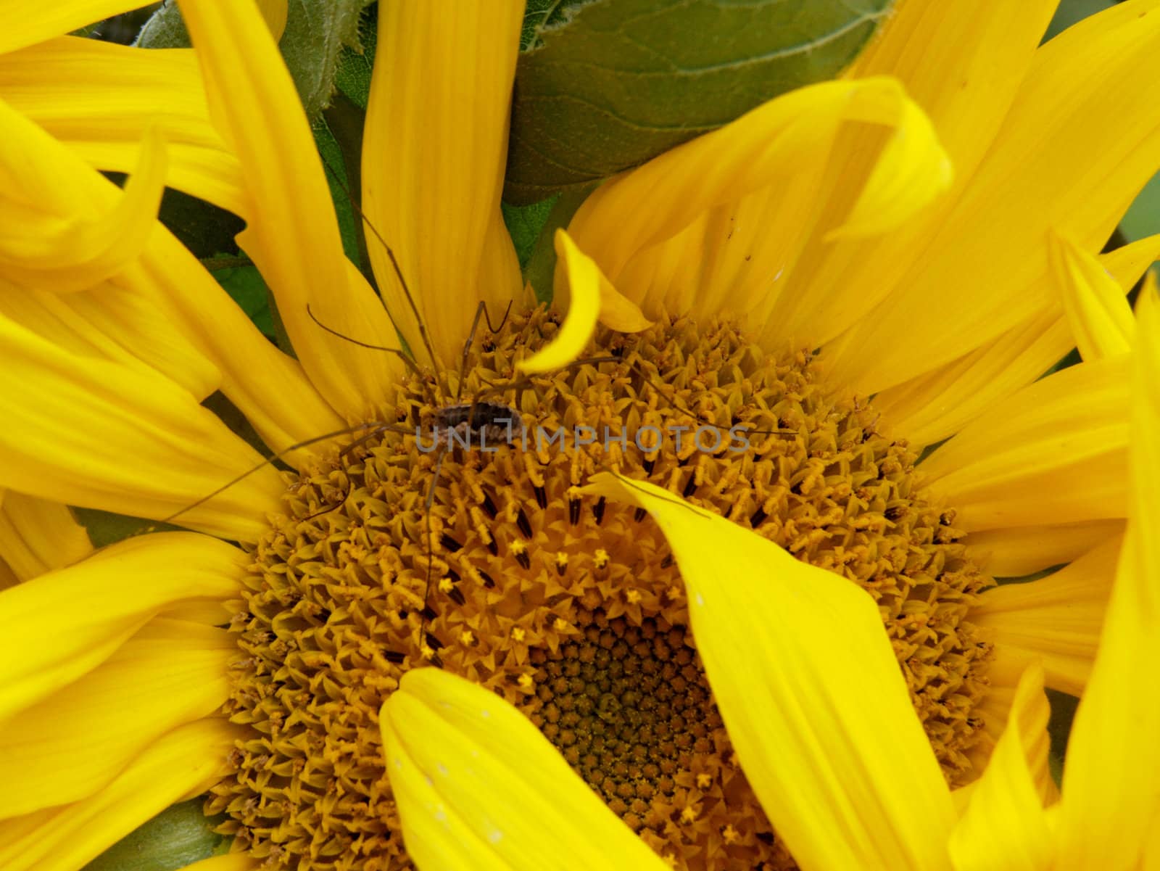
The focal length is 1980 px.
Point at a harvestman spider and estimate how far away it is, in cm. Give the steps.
Position in the image: (438, 420)
Opposite edges: (160, 522), (629, 360)
Span in pixels = sqrt((629 - 160)^2 + (522 - 360)^2) = 496 px
Physical span: about 4.9 cm
Distance = focal length * physical span / span in pixels = 1980 * 4.9 / 496 = 19.6 cm
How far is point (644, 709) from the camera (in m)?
0.199
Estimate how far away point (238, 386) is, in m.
0.196
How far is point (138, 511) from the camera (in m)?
0.189
